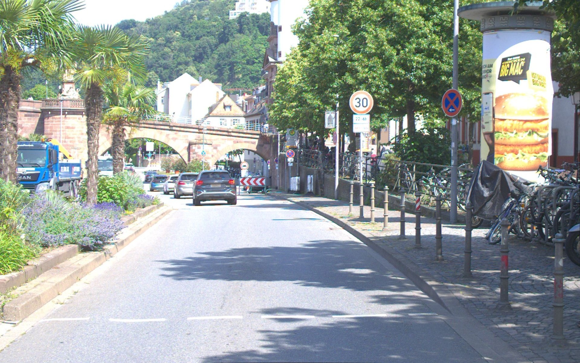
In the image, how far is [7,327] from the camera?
963cm

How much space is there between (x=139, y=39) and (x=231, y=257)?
27.7 feet

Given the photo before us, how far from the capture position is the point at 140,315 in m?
10.4

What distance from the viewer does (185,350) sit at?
27.5 feet

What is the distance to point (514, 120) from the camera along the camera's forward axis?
2050cm

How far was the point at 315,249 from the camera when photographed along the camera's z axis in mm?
17996

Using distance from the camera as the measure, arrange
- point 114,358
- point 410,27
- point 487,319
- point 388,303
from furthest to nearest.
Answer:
point 410,27
point 388,303
point 487,319
point 114,358

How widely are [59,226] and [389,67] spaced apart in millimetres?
17914

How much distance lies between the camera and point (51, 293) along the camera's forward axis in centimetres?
1119

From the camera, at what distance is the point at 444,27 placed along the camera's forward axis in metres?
33.7

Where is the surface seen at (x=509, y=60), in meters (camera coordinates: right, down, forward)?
(4.38, -2.30, 20.52)

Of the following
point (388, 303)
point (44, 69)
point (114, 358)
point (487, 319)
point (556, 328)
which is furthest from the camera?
point (44, 69)

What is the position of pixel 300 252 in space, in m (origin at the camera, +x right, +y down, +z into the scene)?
(0.21, 1.23, 17.12)

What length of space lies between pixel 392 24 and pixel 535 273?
21.7 meters

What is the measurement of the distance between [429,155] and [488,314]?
24.3 metres

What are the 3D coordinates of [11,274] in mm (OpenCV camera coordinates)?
(-3013, 1047, 11288)

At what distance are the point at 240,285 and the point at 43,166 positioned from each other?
37.7 meters

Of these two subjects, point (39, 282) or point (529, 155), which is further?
point (529, 155)

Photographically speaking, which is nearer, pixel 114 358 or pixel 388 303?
pixel 114 358

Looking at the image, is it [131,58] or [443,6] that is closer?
[131,58]

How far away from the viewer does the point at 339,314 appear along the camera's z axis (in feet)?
33.8

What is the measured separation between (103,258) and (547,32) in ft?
33.6

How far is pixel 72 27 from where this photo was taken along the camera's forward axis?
15.3m
